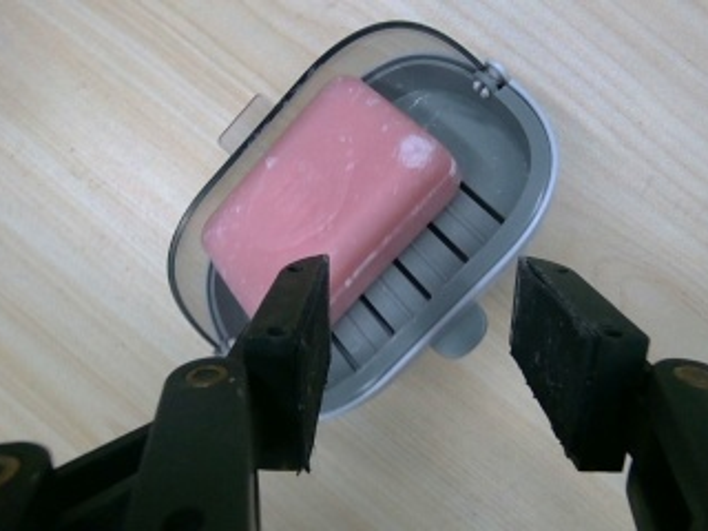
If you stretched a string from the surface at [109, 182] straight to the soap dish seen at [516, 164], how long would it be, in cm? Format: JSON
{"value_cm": 17}

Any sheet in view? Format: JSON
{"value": false}

